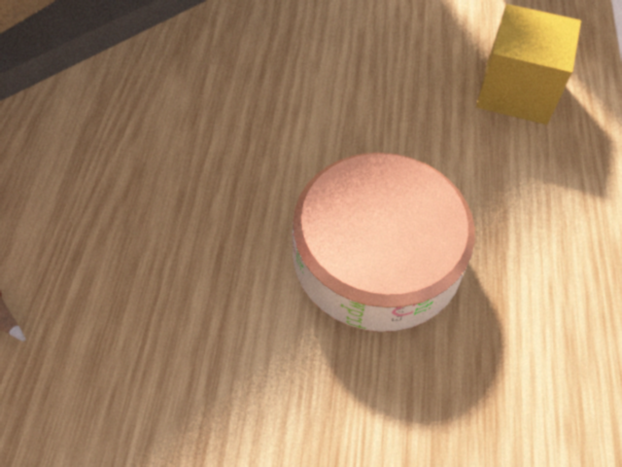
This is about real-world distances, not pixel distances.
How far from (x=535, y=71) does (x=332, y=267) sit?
0.535 ft

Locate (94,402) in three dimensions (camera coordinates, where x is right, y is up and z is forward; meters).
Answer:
(-0.096, -0.075, 0.303)

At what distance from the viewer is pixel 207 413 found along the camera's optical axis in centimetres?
30.1

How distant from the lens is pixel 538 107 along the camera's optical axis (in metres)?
0.39

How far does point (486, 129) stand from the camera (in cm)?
39.1

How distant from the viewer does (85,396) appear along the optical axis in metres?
0.30

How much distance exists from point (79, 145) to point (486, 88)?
0.23 m

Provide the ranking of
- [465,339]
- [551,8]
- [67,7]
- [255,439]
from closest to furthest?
[255,439] → [465,339] → [67,7] → [551,8]

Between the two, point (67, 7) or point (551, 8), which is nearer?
point (67, 7)

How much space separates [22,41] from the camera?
1.301ft

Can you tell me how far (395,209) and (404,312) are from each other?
0.160 ft

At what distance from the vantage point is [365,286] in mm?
297

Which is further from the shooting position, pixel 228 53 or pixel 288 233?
pixel 228 53

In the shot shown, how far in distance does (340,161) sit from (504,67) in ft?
0.37

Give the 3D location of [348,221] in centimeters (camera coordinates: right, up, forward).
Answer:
(1.7, 0.6, 31.5)

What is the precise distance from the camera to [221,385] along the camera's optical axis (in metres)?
0.31

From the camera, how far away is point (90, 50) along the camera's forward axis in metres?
0.41
